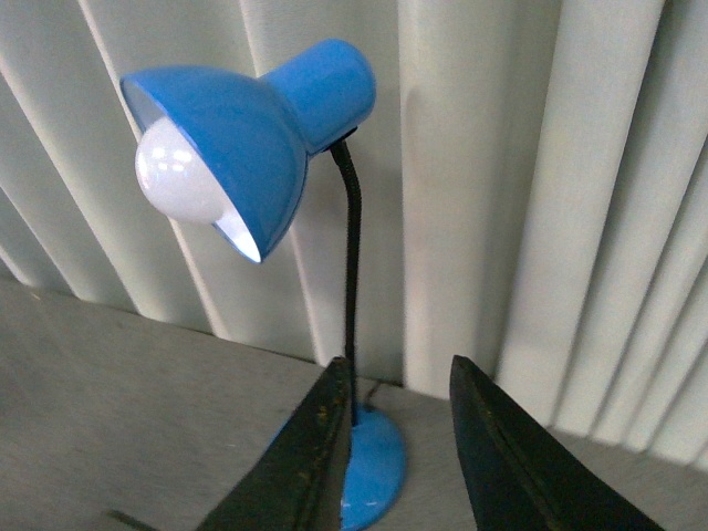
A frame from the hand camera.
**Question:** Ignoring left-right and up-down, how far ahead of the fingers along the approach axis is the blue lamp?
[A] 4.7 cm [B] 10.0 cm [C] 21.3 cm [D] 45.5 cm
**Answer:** B

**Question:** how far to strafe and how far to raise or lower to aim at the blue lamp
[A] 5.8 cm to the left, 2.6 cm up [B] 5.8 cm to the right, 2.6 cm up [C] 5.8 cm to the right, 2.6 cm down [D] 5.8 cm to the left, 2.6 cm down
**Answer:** A

